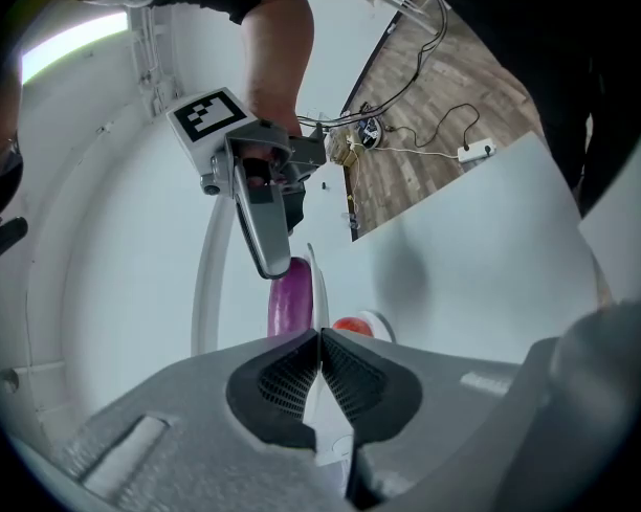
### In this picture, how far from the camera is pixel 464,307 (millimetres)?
approx. 142 mm

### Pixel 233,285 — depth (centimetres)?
approx. 118.5 cm

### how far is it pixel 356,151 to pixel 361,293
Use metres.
approx. 2.021 m

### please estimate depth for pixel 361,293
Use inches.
approx. 13.7 in

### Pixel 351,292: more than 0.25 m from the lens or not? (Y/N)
Y

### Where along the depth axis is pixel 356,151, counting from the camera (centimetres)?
approx. 174.5 cm

